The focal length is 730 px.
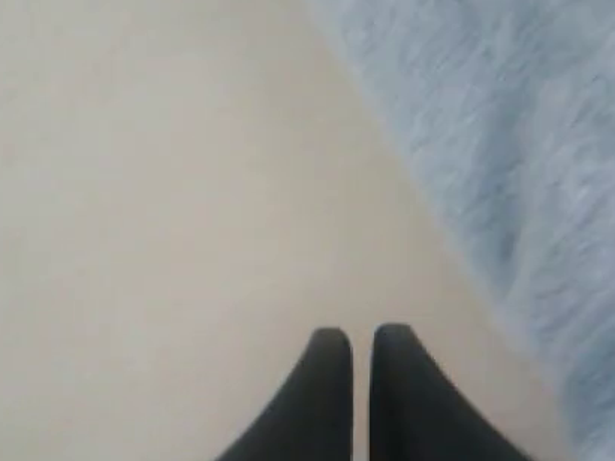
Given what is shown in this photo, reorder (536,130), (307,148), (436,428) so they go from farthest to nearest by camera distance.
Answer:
1. (307,148)
2. (536,130)
3. (436,428)

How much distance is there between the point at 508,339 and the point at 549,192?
0.128 feet

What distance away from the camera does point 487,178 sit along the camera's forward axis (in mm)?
174

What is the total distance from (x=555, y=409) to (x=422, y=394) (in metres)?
0.091

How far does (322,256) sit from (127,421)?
0.351 ft

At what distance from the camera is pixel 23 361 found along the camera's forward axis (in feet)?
0.995

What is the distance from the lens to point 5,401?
31.3 cm

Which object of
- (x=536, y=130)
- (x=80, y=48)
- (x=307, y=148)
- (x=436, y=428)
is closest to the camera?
(x=436, y=428)

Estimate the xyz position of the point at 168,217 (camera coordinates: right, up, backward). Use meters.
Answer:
(-0.046, 0.004, -0.248)

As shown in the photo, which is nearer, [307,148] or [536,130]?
[536,130]

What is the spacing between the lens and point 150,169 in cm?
25.1

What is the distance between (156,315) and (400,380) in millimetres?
172

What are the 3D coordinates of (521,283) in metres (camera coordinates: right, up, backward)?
(0.049, -0.012, -0.167)

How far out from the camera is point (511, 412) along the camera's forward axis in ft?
0.587

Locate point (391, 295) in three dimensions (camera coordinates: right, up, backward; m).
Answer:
(0.023, -0.018, -0.197)

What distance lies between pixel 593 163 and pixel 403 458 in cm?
10.2

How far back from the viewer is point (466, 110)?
177 mm

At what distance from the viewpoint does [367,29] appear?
0.192m

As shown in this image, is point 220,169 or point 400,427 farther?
point 220,169

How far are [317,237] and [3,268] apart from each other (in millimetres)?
156

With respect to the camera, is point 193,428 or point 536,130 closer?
point 536,130

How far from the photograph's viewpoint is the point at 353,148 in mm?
201

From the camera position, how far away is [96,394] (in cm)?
27.7
